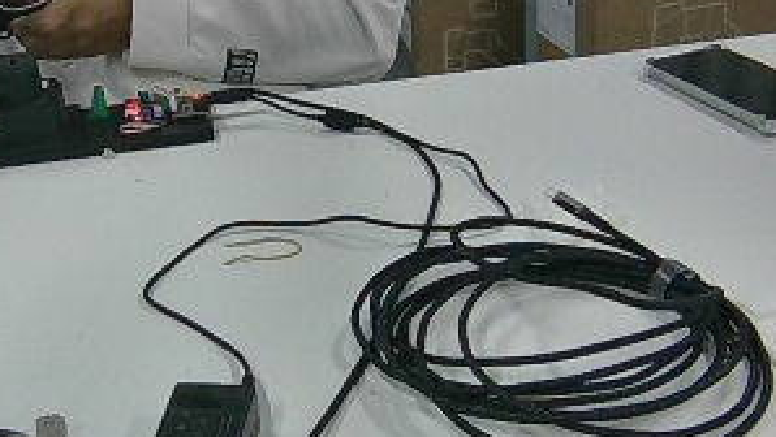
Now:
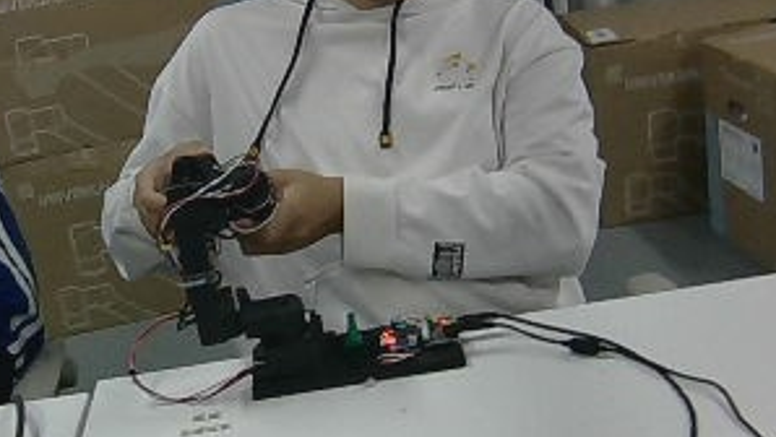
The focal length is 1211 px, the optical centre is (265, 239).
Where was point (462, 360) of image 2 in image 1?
[210, 134]
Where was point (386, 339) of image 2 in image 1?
[131, 110]
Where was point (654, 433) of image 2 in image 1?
[395, 198]
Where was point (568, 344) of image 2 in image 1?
[323, 119]
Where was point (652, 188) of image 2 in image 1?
[469, 44]
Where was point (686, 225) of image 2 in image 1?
hidden
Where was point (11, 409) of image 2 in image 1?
out of view
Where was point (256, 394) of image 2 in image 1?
out of view
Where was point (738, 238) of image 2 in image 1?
hidden
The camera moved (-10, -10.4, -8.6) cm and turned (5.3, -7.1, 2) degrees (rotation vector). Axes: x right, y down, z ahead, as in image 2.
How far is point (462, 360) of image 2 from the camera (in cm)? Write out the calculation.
Match in image 1: (210, 134)
Lens distortion: small
Without the rotation = (210, 134) rotated by (-5.3, 7.1, -2) degrees = (359, 246)
Parallax in y = 246 - 360 = -114 px
Pixels from centre = 246 - 239 = 7 px
Depth = (focal length · move down - pixels from centre · move ahead) / parallax = (1211 · (-10.4) - 7 · (-8.6)) / (-114) = (-12594.4 - (-60.2)) / (-114) = -12534.2 / (-114) = 109.9 cm
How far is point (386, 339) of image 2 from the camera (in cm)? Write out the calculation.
Match in image 1: (131, 110)
Lens distortion: small
Without the rotation = (131, 110) rotated by (-5.3, 7.1, -2) degrees = (280, 225)
Parallax in y = 225 - 339 = -114 px
Pixels from centre = 225 - 239 = -14 px
Depth = (focal length · move down - pixels from centre · move ahead) / parallax = (1211 · (-10.4) - (-14) · (-8.6)) / (-114) = (-12594.4 - 120.4) / (-114) = -12714.8 / (-114) = 111.5 cm
